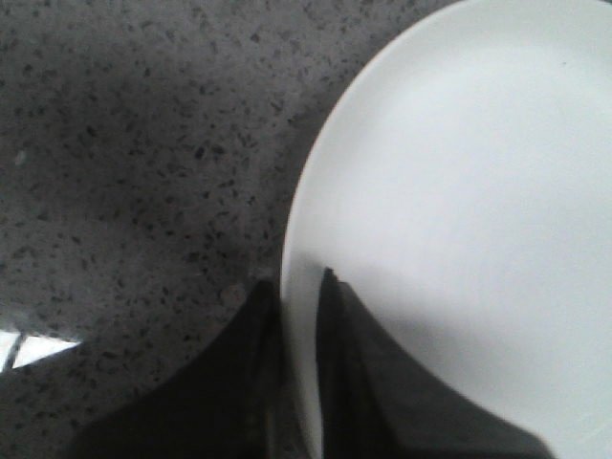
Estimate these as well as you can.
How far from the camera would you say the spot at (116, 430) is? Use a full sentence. The spot at (116, 430) appears at a camera distance of 2.3 inches.
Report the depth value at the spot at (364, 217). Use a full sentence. The estimated depth of the spot at (364, 217) from the camera is 5.7 inches.
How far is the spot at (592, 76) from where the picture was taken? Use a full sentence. The image puts the spot at (592, 76) at a depth of 6.8 inches.
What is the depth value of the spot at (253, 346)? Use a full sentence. The range from the camera to the spot at (253, 346) is 3.4 inches.
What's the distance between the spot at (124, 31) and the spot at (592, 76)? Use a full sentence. The vector from the spot at (124, 31) to the spot at (592, 76) has a length of 6.3 inches.
